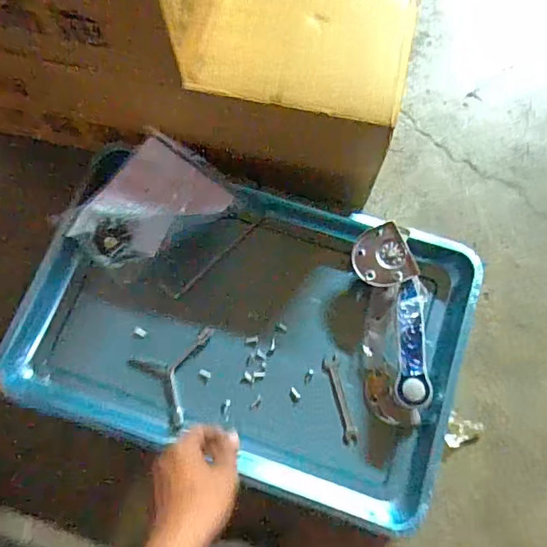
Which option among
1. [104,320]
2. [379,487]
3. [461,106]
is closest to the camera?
[379,487]

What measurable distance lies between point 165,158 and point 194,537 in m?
0.489

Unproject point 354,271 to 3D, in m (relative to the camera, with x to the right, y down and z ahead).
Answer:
(0.111, -0.003, 0.687)

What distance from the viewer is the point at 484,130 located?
86.1cm

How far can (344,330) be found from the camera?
689 mm

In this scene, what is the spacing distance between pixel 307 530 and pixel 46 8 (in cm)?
75.9

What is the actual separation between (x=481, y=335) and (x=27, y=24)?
754 mm

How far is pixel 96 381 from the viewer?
68.4 centimetres

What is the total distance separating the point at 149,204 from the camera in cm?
71.3

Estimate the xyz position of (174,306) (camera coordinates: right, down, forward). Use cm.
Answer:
(-14.0, 4.6, 71.2)

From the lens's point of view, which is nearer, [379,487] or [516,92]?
[379,487]

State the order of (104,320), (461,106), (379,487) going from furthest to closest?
(461,106), (104,320), (379,487)

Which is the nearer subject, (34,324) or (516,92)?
(34,324)

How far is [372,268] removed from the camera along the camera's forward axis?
676 millimetres

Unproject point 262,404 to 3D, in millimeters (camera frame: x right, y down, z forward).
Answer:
(-15, 177, 680)

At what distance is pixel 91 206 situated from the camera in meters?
0.699

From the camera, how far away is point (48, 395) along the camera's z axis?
2.194 ft

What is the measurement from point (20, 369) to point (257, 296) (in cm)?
32.9

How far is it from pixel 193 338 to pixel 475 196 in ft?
1.707

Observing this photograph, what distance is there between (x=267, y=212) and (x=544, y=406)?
1.579 feet

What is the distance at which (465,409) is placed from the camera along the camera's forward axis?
737 mm

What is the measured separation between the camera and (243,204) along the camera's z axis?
71.5cm
